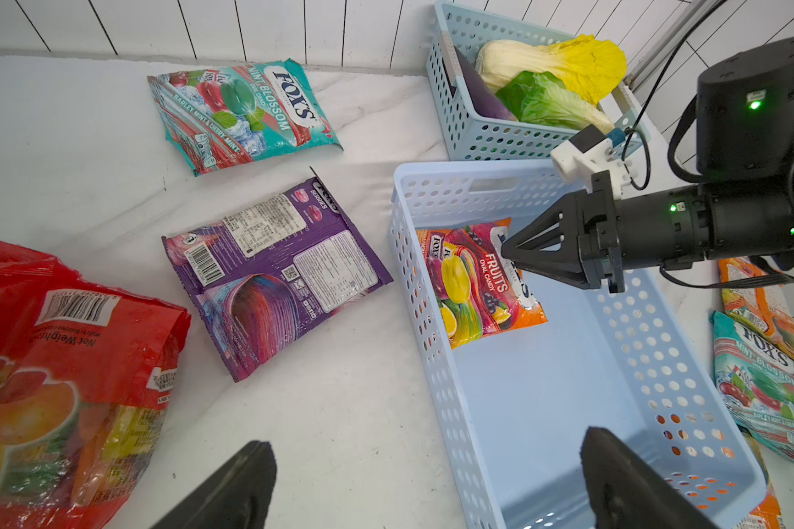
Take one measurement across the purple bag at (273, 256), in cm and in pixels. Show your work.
Actual span ~ 12.1 cm
Edges: (248, 208), (312, 328)
Apparent span = sqrt((312 - 248)**2 + (328 - 208)**2) = 136 px
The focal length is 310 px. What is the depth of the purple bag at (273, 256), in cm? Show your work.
Depth = focal length * actual span / apparent span = 310 * 12.1 / 136 = 27.6 cm
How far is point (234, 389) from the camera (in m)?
0.247
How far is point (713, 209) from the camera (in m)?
0.184
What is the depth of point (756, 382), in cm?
40.1
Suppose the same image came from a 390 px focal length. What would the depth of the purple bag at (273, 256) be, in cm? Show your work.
Depth = focal length * actual span / apparent span = 390 * 12.1 / 136 = 34.7 cm
